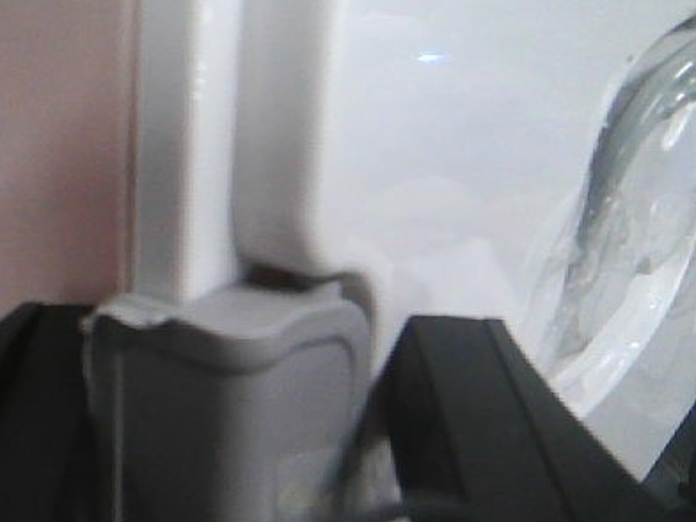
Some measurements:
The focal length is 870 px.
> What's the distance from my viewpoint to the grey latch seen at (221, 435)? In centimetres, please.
9.2
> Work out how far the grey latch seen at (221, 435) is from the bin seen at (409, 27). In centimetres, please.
5.3
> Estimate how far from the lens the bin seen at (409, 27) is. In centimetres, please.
10.6
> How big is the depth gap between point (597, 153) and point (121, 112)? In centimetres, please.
9.8
